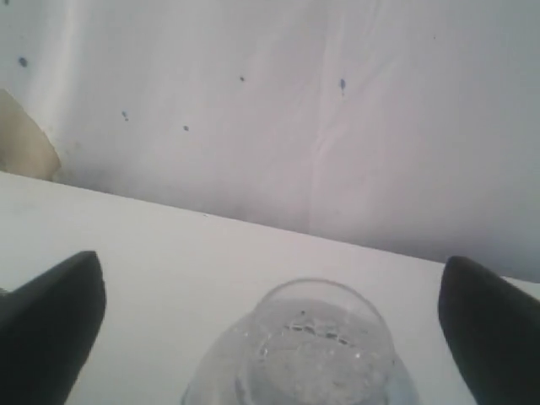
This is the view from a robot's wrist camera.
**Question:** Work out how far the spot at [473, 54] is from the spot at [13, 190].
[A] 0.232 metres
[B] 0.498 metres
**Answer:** [B] 0.498 metres

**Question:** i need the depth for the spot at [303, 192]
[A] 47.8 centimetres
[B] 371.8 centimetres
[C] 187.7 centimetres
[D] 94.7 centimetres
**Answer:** [A] 47.8 centimetres

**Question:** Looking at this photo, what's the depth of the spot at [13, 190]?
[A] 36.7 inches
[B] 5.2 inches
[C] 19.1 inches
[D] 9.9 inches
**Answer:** [C] 19.1 inches

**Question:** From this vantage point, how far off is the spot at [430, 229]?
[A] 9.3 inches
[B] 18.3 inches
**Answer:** [B] 18.3 inches

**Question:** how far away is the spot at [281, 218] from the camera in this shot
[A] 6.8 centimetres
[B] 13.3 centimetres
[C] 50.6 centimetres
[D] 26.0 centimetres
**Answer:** [C] 50.6 centimetres

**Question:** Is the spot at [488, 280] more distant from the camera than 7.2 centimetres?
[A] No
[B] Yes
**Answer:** [B] Yes

